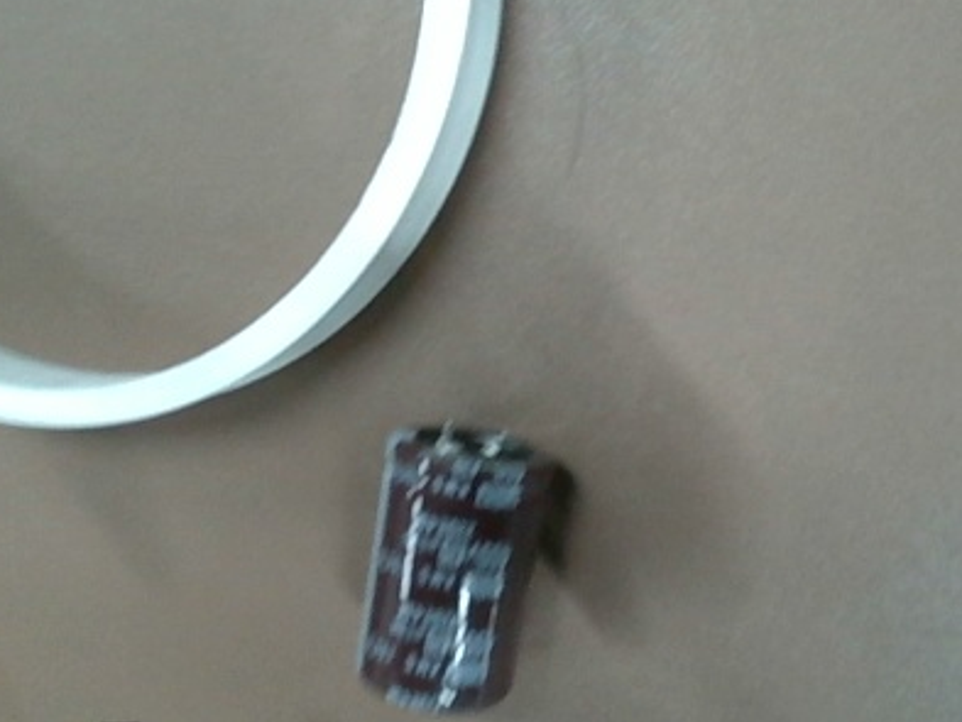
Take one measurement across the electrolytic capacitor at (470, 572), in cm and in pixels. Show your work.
Physical span ≈ 2.8 cm
Opposite edges: (373, 559), (528, 581)
Apparent span = √((528 - 373)² + (581 - 559)²) = 157 px
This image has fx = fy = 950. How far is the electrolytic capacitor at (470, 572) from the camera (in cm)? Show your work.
Depth = focal length · physical span / apparent span = 950 · 2.8 / 157 = 16.9 cm
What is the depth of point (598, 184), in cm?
17.4
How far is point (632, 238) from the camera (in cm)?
17.4
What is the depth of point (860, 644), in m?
0.178
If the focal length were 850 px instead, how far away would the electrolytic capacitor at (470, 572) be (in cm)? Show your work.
Depth = focal length · physical span / apparent span = 850 · 2.8 / 157 = 15.2 cm
